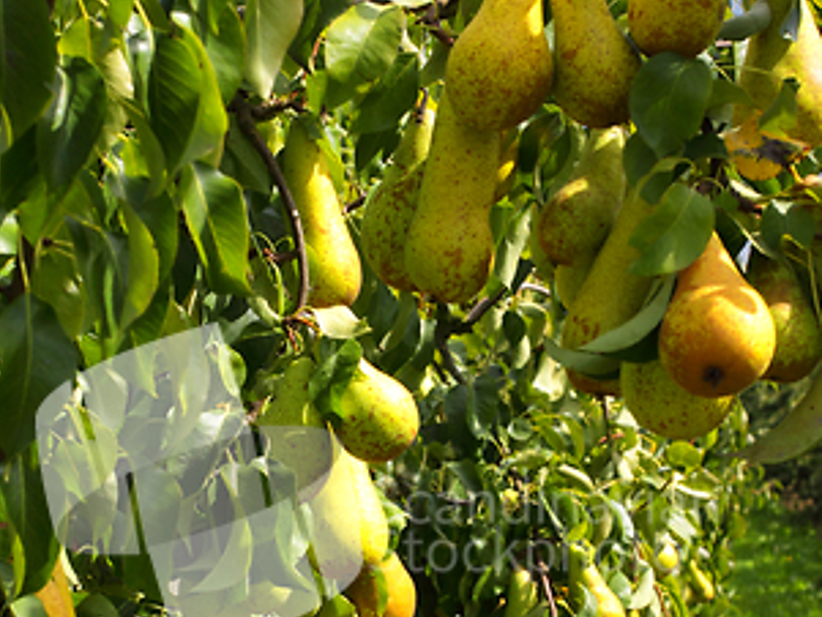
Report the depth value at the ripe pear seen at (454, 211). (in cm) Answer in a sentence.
From the viewpoint of this photo, the ripe pear seen at (454, 211) is 106.0 cm away.
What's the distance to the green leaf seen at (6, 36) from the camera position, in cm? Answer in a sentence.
The range from the camera to the green leaf seen at (6, 36) is 72.3 cm.
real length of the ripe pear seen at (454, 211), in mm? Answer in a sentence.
The true length of the ripe pear seen at (454, 211), not its pixel size, is 127 mm.
